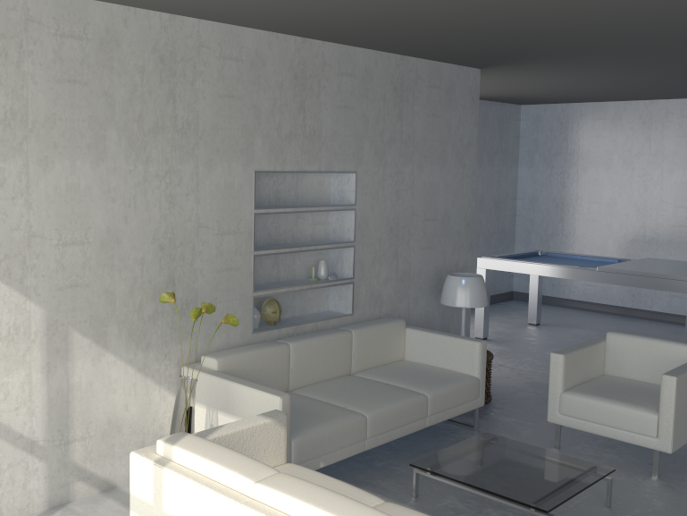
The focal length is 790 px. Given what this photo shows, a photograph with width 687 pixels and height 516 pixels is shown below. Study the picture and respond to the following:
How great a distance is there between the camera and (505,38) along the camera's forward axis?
15.8 ft

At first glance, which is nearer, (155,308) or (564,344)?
(155,308)

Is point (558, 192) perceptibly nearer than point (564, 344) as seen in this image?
No

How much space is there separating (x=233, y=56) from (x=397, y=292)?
7.29 feet

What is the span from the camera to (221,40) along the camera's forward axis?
14.4 feet

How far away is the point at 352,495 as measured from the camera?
3273mm

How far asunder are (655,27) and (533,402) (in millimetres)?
2811

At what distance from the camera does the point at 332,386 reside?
483cm

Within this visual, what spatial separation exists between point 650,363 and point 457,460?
1.68 meters

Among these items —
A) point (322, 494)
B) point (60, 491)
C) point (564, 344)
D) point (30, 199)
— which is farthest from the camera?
point (564, 344)

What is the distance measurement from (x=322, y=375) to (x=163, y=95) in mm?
1971

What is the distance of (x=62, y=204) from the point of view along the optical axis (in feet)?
12.4

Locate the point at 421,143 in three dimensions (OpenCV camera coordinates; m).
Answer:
(0.57, -0.85, 5.90)

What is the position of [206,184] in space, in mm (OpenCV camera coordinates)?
(-771, -413, 4426)

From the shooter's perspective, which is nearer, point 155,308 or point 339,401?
point 155,308

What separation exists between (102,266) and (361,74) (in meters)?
2.29

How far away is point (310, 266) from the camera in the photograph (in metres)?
5.44

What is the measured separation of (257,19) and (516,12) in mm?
1363

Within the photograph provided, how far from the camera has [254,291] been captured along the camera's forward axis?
4.78 metres

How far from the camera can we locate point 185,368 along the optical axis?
14.3 ft

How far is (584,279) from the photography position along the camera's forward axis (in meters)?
7.22

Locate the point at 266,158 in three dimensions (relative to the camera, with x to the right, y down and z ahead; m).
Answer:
(-0.46, -0.60, 4.75)

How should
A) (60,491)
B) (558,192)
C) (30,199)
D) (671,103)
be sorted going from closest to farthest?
(30,199) → (60,491) → (671,103) → (558,192)
